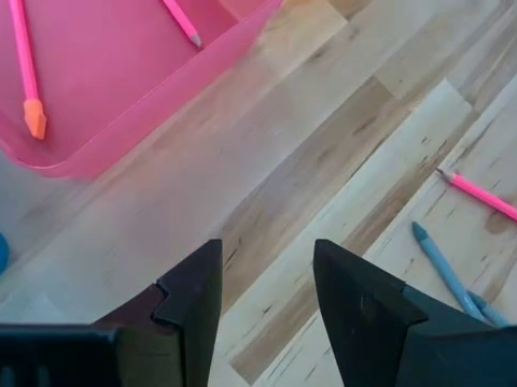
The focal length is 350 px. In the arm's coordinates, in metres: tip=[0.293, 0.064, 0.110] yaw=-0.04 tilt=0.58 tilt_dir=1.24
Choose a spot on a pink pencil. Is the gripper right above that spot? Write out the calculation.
Pink pencil: pixel (457, 181)
Spot straight below the gripper: (224, 264)
Error right in the image ~ 0.180 m
Error up in the image ~ 0.062 m
Image right, in the arm's axes = (cos(yaw), sin(yaw)) = (cos(-0.04), sin(-0.04)) = (0.999, -0.040)
Image up, in the arm's axes = (-sin(yaw), cos(yaw)) = (0.040, 0.999)
Move = error right * image right + error up * image up = 0.180 * (0.999, -0.040) + 0.062 * (0.040, 0.999) = (0.182, 0.055) m
Goal = tip + move = (0.293, 0.064) + (0.182, 0.055) = (0.475, 0.119) m
Distance to move = sqrt(0.182**2 + 0.055**2) = 0.190 m
Lined up (within 0.02 m)? 0.190 >= 0.02, so no
